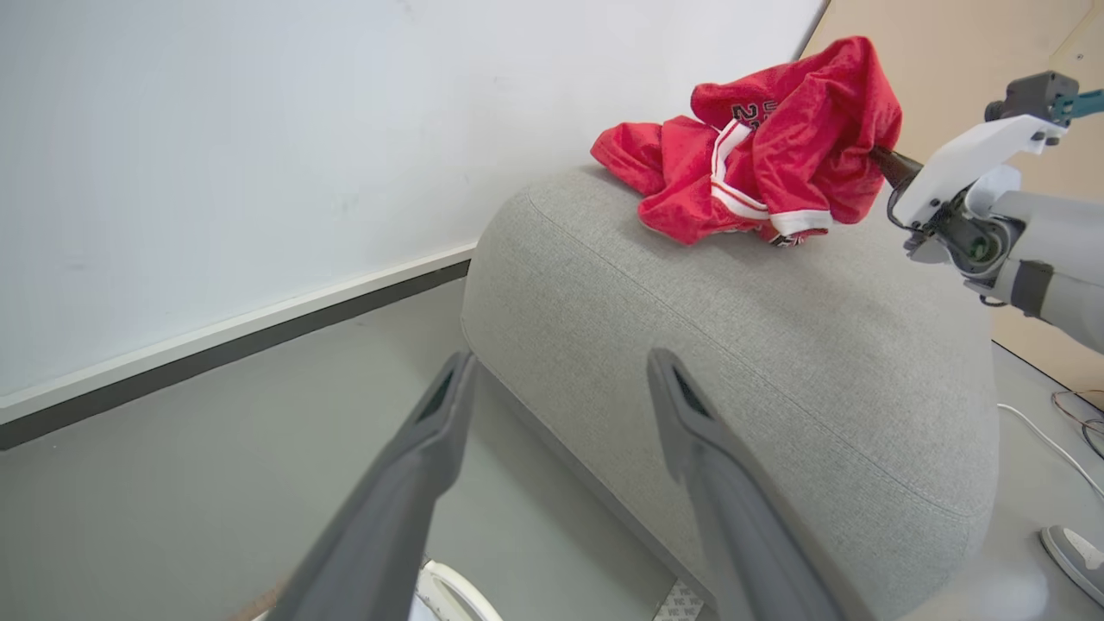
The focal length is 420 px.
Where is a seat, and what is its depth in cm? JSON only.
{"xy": [733, 329], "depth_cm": 37.0}
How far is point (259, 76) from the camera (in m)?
0.41
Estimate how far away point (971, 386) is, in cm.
38.7
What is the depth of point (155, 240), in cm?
42.7
